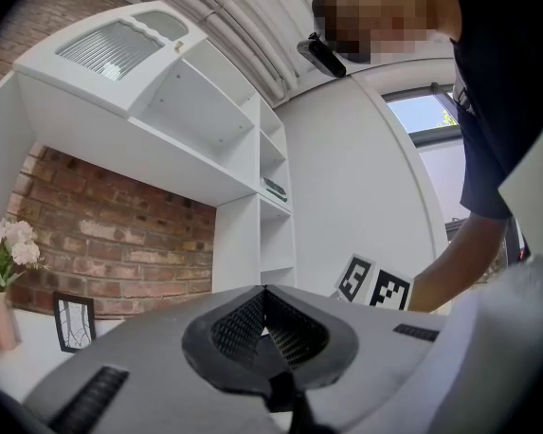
* **camera range to the spot at x=257, y=289:** 101 millimeters
* **farther object (the spot at x=147, y=150 | the spot at x=272, y=162):** the spot at x=272, y=162
* **farther-by the spot at x=303, y=200 vs the spot at x=247, y=288:** 972 millimeters
* **Distance (the spot at x=303, y=200, the spot at x=257, y=289):** 1022 millimeters
